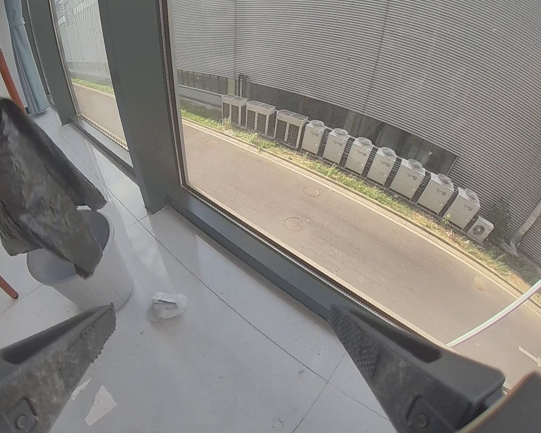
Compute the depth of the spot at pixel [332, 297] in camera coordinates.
The camera sees the spot at pixel [332, 297] at a depth of 584 millimeters.
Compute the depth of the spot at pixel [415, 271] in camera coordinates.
The camera sees the spot at pixel [415, 271] at a depth of 469 millimeters.
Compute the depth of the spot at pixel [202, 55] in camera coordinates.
The camera sees the spot at pixel [202, 55] at a depth of 450 millimeters.
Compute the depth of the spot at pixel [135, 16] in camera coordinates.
The camera sees the spot at pixel [135, 16] at a depth of 356 millimeters.
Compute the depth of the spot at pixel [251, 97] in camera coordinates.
The camera sees the spot at pixel [251, 97] at a depth of 465 millimeters.
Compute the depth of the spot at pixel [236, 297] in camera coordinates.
The camera sees the spot at pixel [236, 297] at a depth of 598 millimeters.
